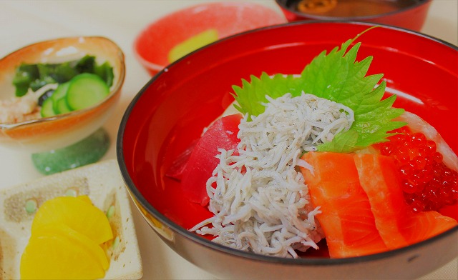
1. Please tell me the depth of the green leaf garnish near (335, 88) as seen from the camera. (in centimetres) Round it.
Approx. 33 cm.
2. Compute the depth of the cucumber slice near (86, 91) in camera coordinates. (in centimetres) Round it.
Approx. 42 cm.
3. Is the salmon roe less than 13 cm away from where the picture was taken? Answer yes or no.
No.
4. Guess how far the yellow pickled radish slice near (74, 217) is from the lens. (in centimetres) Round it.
Approx. 35 cm.
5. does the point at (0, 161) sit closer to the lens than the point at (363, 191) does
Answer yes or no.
No.
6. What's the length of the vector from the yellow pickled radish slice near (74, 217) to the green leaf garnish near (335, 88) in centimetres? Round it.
Approx. 15 cm.
